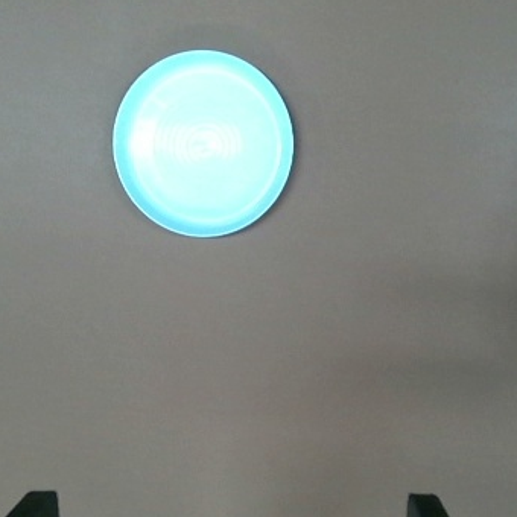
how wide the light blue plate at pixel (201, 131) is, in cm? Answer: 18.4
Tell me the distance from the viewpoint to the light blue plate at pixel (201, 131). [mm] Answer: 606
